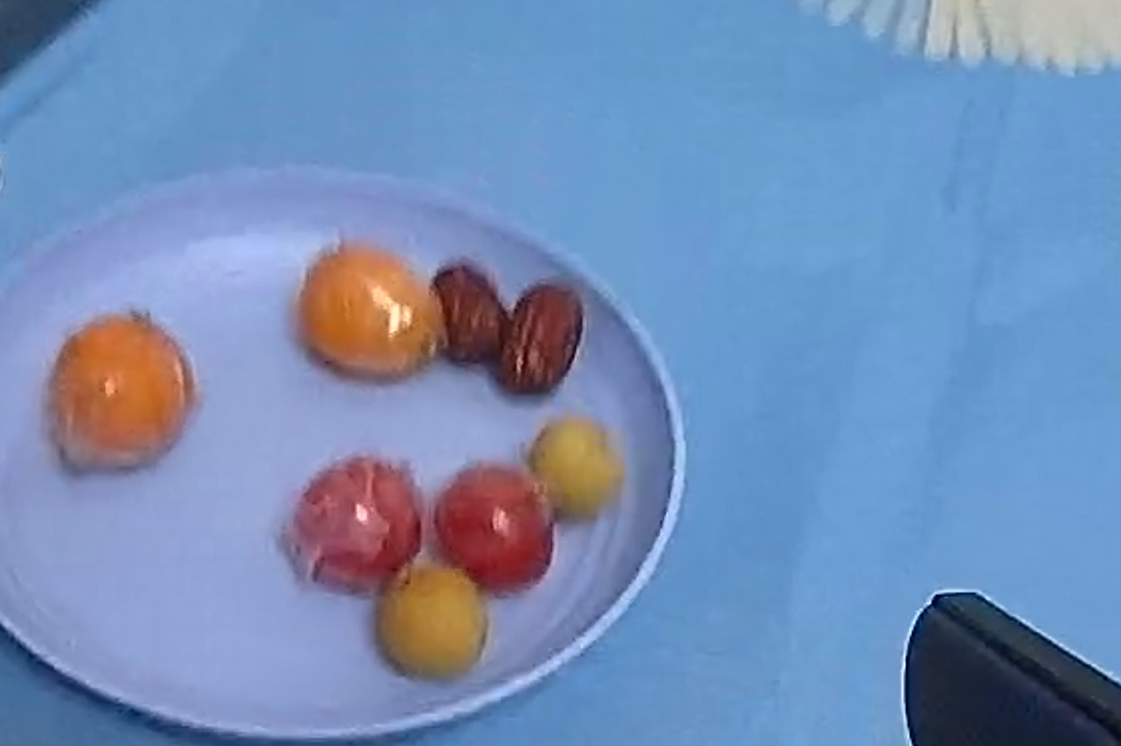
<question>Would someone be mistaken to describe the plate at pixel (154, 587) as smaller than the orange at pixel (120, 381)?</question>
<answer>Yes</answer>
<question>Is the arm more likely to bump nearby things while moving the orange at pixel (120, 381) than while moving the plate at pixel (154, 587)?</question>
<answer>No</answer>
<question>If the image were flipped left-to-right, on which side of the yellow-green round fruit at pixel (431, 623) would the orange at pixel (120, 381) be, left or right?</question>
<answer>Right</answer>
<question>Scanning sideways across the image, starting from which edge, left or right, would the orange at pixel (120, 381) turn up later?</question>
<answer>Right</answer>
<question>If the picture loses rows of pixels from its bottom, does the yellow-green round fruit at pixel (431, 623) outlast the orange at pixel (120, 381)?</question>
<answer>No</answer>
